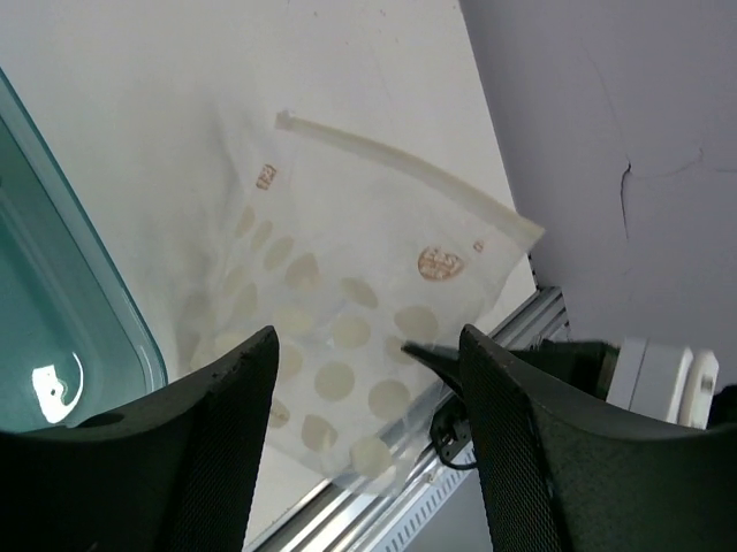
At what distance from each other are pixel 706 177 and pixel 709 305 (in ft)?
0.654

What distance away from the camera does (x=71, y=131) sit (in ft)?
1.132

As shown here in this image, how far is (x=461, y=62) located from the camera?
2.206 feet

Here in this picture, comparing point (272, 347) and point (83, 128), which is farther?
point (83, 128)

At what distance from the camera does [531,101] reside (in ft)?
2.359

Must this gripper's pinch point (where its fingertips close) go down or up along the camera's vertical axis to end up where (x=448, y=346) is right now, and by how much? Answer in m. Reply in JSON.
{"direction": "down", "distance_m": 0.036}

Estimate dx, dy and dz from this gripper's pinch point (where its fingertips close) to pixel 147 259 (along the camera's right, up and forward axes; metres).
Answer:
(-0.184, 0.027, 0.226)

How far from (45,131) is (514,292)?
2.120 ft

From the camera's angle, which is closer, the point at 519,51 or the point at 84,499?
the point at 84,499

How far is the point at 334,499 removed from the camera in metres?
0.489

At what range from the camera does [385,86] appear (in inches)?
22.27

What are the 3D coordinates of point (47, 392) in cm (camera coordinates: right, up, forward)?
(-23.8, -9.1, 32.9)

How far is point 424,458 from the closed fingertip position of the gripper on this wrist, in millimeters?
494

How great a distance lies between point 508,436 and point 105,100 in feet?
1.306

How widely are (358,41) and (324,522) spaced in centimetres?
55.3

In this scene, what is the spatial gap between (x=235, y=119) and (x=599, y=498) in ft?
1.453

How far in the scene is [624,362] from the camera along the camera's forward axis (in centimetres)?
21.0

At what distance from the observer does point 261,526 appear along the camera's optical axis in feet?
1.419

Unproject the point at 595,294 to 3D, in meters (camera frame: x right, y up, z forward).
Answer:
(0.402, -0.044, 0.789)

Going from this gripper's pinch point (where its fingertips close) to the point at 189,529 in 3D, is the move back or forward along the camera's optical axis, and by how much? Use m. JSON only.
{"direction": "back", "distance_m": 0.072}

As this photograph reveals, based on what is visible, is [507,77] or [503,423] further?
[507,77]

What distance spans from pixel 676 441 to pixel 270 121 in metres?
0.465

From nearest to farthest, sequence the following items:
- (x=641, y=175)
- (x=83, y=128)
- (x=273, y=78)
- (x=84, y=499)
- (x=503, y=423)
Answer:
(x=84, y=499)
(x=503, y=423)
(x=83, y=128)
(x=273, y=78)
(x=641, y=175)

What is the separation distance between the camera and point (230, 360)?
0.364 feet

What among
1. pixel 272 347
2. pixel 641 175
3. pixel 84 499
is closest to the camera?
pixel 84 499

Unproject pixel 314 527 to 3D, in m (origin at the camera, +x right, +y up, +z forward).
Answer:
(-0.058, -0.274, 0.471)

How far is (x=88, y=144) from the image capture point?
351 millimetres
